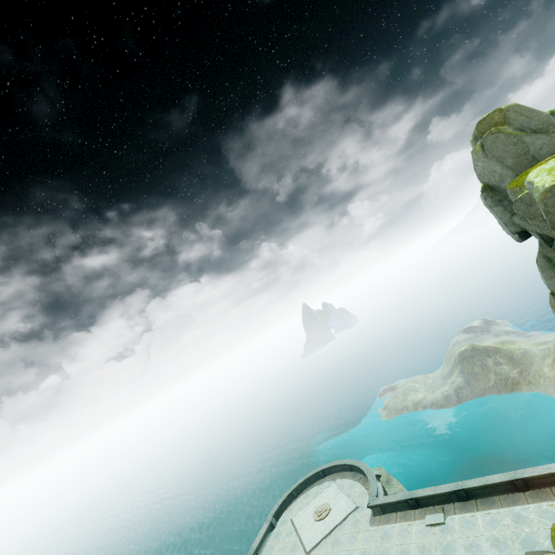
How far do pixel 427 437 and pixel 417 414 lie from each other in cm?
506

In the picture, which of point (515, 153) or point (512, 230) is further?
point (512, 230)

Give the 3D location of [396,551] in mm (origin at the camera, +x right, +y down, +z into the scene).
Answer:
(8191, 18794, 19062)

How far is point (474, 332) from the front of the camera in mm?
64000

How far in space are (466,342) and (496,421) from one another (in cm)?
2141

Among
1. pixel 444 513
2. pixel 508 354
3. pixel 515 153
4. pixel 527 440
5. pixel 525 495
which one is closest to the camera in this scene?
pixel 515 153

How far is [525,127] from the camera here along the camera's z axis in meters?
12.7

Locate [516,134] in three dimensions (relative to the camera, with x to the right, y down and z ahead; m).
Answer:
(10.52, -6.28, 12.22)

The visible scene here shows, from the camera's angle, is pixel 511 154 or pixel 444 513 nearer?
pixel 511 154

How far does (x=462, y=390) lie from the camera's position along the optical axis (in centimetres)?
5006

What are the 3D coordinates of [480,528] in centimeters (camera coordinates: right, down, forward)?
(1276, 1575, 1741)

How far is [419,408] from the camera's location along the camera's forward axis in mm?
54781

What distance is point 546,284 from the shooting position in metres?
14.6

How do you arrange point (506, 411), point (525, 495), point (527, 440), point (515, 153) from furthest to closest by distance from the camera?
point (506, 411)
point (527, 440)
point (525, 495)
point (515, 153)

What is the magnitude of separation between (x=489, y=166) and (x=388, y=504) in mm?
25057

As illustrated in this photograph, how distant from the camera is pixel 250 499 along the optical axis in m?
78.4

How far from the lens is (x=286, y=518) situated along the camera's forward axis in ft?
94.6

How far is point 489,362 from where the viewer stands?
4850 cm

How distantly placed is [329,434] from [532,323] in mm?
59205

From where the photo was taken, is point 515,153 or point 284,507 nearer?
point 515,153

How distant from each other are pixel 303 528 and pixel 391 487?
15936 mm

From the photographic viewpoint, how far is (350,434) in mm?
62625

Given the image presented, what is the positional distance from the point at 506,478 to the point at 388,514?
9192 mm
